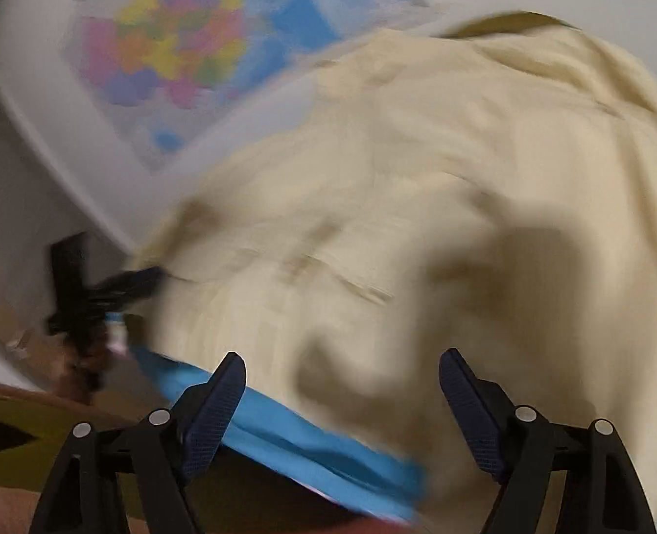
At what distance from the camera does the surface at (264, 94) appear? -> 55.1 cm.
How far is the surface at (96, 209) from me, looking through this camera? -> 121.0 cm.
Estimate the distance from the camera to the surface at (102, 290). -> 27.7 cm.
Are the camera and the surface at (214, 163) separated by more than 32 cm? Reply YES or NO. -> YES.
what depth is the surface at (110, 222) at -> 127.2 cm.
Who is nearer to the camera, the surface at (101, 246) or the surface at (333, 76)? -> The surface at (333, 76).
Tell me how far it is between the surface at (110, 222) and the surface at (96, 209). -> 11.2 cm.
